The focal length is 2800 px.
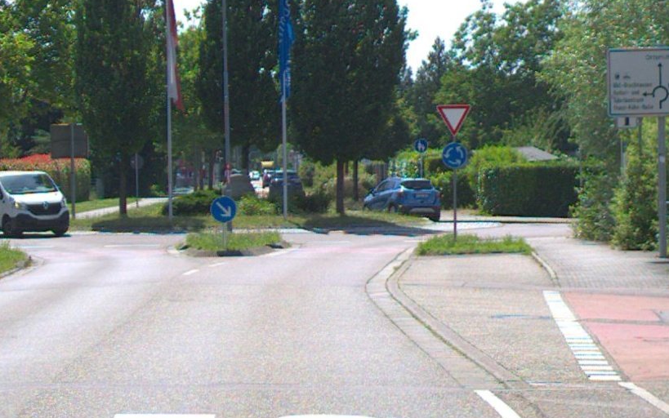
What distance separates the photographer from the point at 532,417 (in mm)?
17437

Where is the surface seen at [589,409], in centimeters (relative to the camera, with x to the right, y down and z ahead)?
(164, 128, 1800)

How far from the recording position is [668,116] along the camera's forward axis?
58.6 metres

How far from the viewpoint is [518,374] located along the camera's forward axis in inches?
848

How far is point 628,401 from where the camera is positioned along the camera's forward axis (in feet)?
61.5

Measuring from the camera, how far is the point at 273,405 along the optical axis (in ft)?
59.8

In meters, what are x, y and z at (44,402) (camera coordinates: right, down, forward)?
(-1.89, 1.25, 18.17)

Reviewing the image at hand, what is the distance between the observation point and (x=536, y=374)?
2149 cm

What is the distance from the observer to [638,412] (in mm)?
17928

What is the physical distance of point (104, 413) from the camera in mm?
17505

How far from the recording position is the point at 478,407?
18.2 m
